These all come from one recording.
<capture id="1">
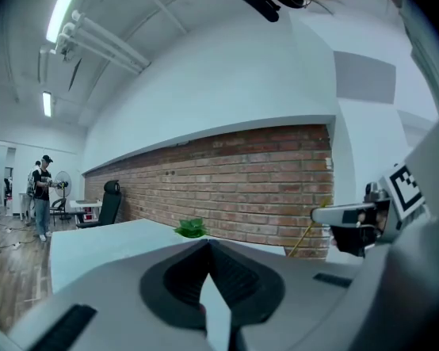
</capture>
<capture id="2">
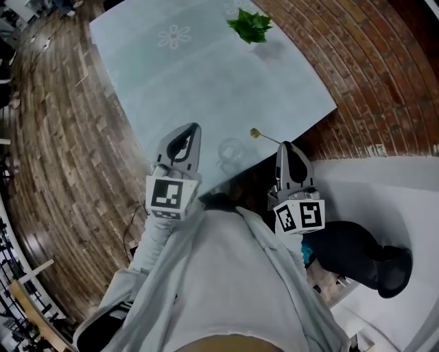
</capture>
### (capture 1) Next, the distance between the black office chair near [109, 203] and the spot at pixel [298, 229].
183.7 centimetres

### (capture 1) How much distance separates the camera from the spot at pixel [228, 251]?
8.2 centimetres

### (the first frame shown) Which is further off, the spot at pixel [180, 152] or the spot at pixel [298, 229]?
the spot at pixel [180, 152]

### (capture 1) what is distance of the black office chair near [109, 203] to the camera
107.9 centimetres

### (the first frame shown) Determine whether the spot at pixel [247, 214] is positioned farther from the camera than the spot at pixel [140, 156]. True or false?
false

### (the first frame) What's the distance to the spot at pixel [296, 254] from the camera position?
53.2 centimetres

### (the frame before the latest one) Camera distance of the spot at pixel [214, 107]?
67.5 centimetres

